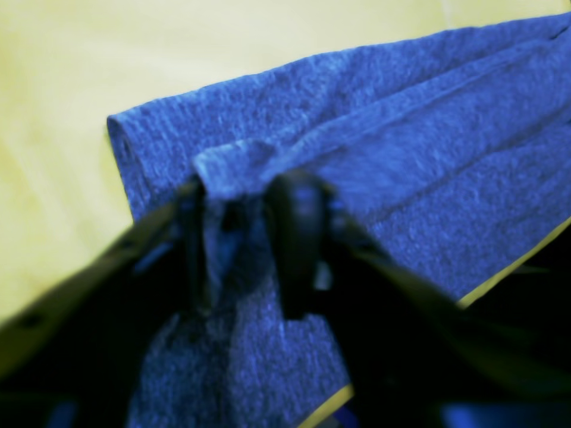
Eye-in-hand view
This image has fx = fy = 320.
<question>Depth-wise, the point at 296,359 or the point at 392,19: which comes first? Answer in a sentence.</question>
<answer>From the camera's viewpoint, the closer of the point at 296,359 and the point at 392,19 is the point at 296,359.</answer>
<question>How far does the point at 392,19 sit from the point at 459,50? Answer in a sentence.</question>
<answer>The real-world distance between the point at 459,50 and the point at 392,19 is approximately 0.056 metres.</answer>
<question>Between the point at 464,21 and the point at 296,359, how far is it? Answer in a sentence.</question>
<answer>The segment joining the point at 296,359 and the point at 464,21 has a length of 0.253 metres.</answer>
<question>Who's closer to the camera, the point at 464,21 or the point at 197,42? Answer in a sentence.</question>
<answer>For the point at 464,21 versus the point at 197,42, closer to the camera is the point at 197,42.</answer>
